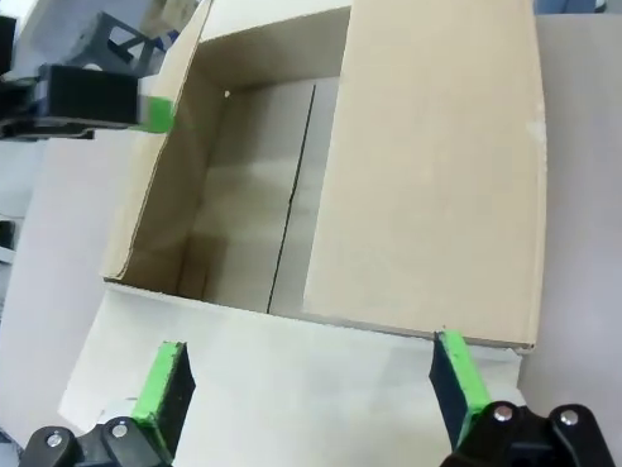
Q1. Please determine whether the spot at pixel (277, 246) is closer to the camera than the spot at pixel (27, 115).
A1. No.

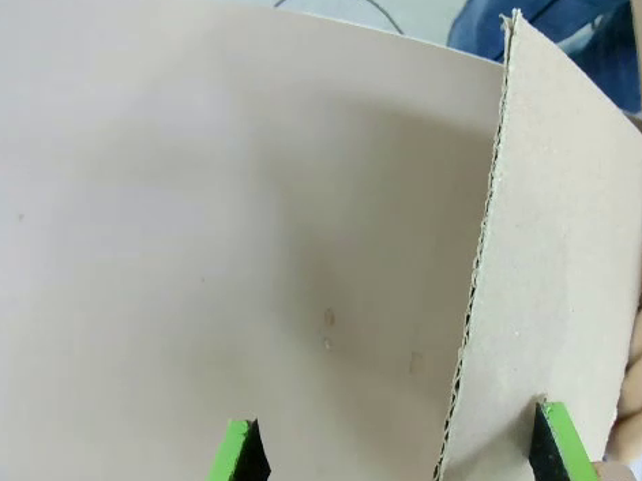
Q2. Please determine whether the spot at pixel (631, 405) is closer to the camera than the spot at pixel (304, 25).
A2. Yes.

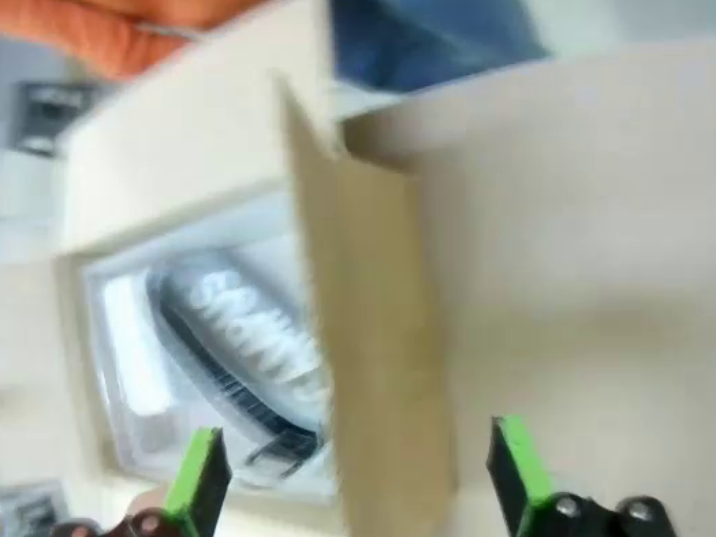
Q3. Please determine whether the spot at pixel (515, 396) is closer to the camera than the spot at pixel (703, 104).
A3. No.

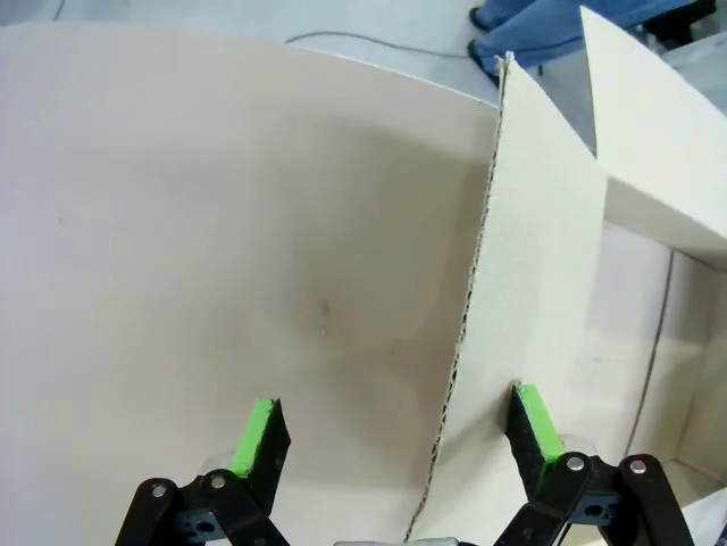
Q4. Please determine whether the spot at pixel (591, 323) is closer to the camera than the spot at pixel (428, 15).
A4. Yes.

